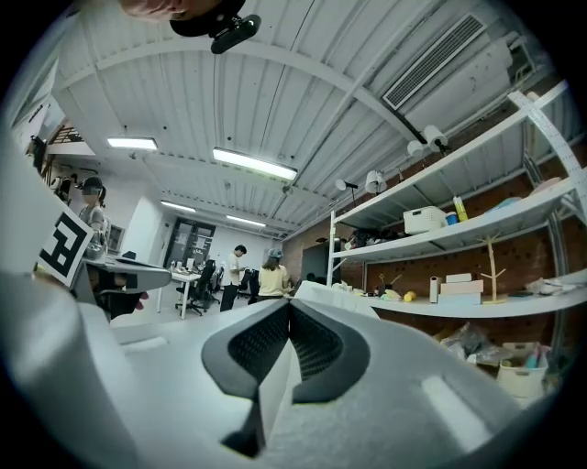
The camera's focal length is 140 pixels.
What's the depth of the spot at pixel (285, 229) in this frame?
Answer: 5.03 m
Is it the case that the spot at pixel (343, 128) is closer to the camera than the spot at pixel (265, 134)?
Answer: yes
Where along the depth axis is the spot at pixel (204, 282), counting from the camera?
Answer: 2.22 m
Which is the closer of the two, the spot at pixel (407, 194) or the spot at pixel (402, 223)?
Answer: the spot at pixel (407, 194)
